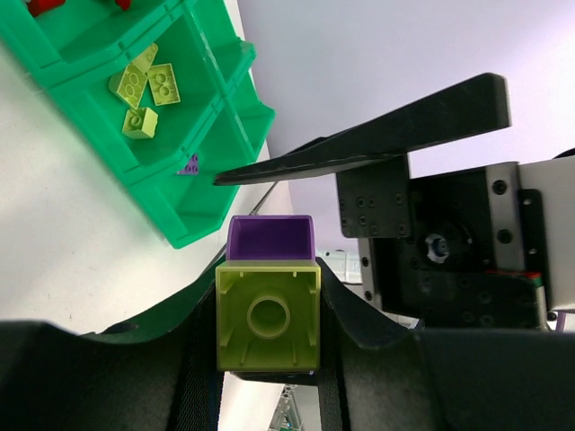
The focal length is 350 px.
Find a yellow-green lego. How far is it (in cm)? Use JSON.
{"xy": [163, 78], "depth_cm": 44.6}
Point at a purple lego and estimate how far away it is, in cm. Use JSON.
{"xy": [256, 237], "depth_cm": 12.8}
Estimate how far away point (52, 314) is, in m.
0.345
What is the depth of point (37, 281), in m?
0.331
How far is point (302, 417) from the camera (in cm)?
101.7
